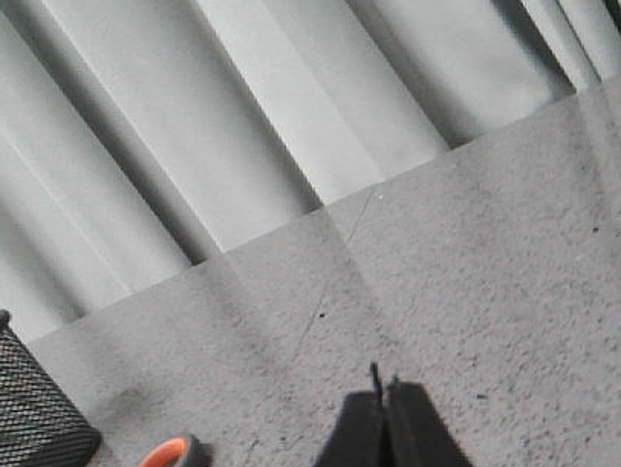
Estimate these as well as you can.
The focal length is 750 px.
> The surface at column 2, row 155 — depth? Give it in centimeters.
The surface at column 2, row 155 sits about 80.3 centimeters away.
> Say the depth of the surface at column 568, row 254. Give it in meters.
Close to 0.355 meters.
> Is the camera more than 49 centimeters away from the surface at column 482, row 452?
no
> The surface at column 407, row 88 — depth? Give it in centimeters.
65.3 centimeters from the camera.
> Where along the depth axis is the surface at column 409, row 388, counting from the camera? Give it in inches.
The surface at column 409, row 388 sits about 4.4 inches away.
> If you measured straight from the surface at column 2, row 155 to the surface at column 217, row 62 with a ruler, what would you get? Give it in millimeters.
The distance is about 262 millimeters.
